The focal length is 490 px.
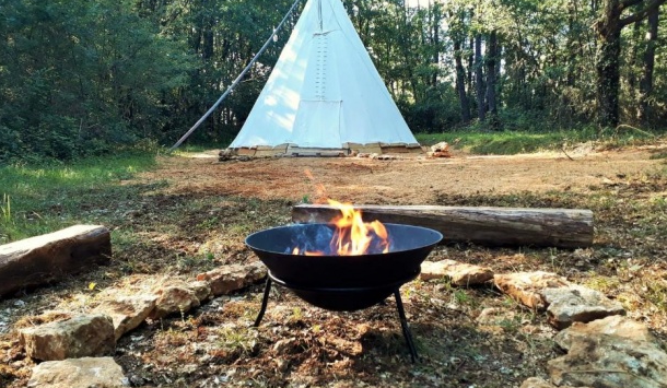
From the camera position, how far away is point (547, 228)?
3278 mm

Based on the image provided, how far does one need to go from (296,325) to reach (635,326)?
1341 mm

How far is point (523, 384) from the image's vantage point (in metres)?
1.58

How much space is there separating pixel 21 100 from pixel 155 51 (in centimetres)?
406

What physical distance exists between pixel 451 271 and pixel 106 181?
5.57m

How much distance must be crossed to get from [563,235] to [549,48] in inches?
609

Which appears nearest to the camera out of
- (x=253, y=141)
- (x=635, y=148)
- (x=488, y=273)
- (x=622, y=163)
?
(x=488, y=273)

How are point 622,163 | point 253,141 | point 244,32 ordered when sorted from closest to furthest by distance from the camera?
1. point 622,163
2. point 253,141
3. point 244,32

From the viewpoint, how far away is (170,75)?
14.9 metres

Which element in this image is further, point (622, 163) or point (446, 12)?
point (446, 12)

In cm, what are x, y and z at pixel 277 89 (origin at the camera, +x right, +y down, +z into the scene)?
(-144, -269, 1248)

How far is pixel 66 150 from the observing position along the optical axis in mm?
9478

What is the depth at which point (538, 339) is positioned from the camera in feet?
6.68

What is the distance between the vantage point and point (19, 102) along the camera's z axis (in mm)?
9431

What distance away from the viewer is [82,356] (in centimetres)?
181

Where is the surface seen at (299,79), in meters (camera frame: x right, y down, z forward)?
(-0.87, -2.90, 12.29)

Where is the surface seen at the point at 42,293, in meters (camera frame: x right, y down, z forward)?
(-1.59, 0.54, 2.65)

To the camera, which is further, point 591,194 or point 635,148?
point 635,148

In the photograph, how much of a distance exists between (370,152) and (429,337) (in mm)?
9681

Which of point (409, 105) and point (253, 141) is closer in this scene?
point (253, 141)

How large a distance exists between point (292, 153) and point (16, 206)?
689cm

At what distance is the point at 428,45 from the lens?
24093 millimetres

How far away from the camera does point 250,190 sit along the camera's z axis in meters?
5.99
